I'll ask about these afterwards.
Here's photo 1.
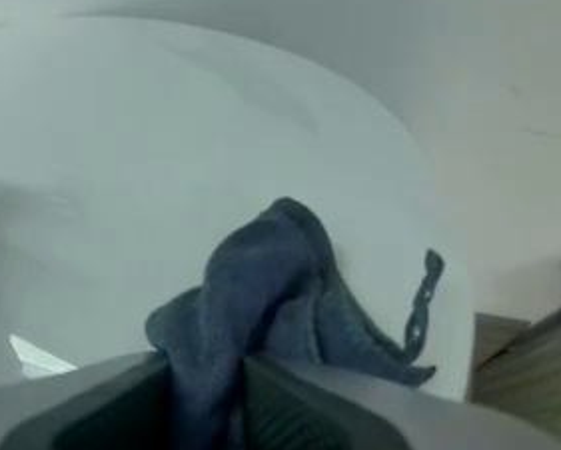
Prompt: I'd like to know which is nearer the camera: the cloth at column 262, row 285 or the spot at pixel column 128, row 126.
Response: cloth at column 262, row 285

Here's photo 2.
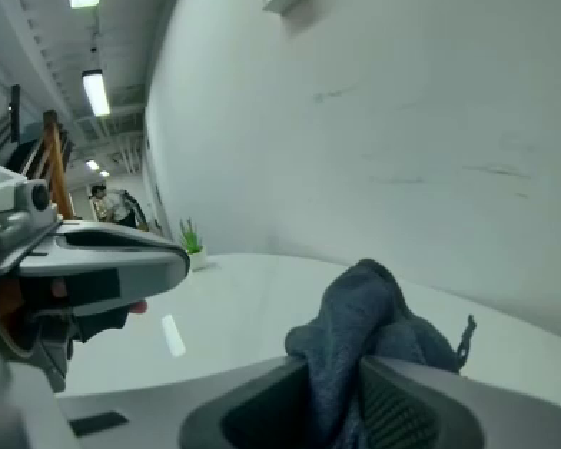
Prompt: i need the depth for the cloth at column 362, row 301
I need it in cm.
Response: 11.1

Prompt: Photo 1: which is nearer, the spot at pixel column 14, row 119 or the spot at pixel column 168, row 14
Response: spot at pixel column 14, row 119

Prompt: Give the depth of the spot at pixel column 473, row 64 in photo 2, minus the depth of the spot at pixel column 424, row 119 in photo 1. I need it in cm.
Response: -30.7

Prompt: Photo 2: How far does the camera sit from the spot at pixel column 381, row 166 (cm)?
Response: 29.6

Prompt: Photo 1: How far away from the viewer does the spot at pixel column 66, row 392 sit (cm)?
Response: 6.1

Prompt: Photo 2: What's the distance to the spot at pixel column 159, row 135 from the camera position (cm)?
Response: 205.7

